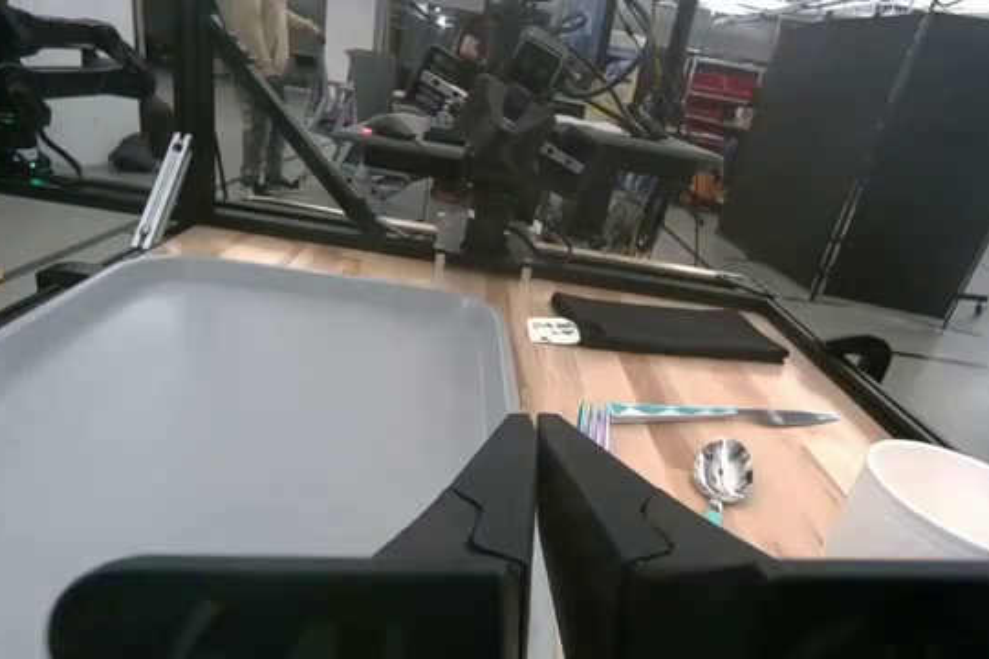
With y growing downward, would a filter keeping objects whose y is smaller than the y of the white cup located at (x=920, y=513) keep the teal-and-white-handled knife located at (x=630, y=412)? Yes
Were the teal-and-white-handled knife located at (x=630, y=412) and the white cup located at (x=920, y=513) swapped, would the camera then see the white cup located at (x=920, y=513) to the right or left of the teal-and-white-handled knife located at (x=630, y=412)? Left
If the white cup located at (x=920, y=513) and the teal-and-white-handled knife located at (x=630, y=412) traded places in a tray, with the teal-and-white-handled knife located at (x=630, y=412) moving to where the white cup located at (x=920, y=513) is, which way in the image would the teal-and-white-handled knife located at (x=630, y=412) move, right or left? Right
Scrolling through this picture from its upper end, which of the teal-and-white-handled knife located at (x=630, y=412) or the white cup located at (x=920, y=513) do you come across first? The teal-and-white-handled knife
